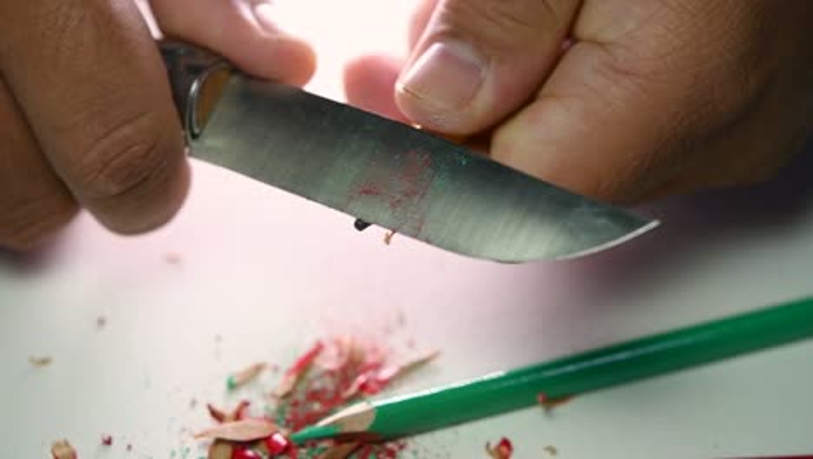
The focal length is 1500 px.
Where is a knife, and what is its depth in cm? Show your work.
Location: (383, 169)
Edges: (171, 86), (636, 235)
Span in the image = sqrt((636 - 171)**2 + (235 - 86)**2) = 488 px
Physical span ~ 8.6 cm
Depth = focal length * physical span / span in the image = 1500 * 8.6 / 488 = 26.4 cm
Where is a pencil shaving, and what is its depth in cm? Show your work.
Location: (240, 430)
Edges: (195, 435), (278, 428)
Span in the image = sqrt((278 - 195)**2 + (435 - 428)**2) = 83 px
Physical span ~ 1.6 cm
Depth = focal length * physical span / span in the image = 1500 * 1.6 / 83 = 28.9 cm
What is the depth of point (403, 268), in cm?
31.9
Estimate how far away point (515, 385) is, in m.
0.288
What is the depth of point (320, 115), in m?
0.274
